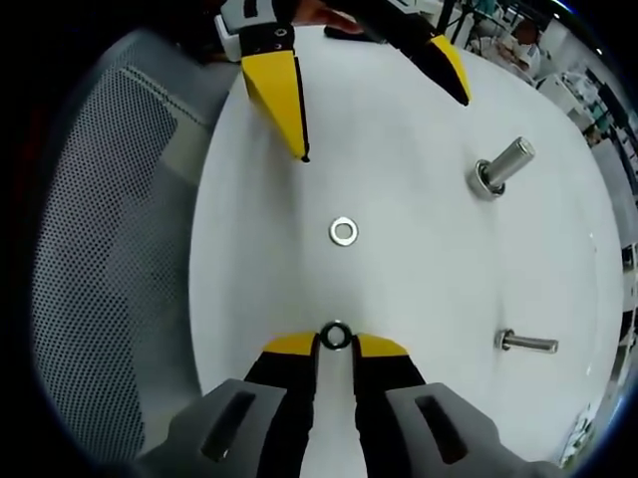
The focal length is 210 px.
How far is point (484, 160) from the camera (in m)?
0.13
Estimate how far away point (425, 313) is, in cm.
12.3
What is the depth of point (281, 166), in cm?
15.0
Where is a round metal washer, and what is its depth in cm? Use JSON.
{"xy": [342, 221], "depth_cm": 13.8}
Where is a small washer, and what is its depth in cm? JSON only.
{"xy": [333, 324], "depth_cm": 12.3}
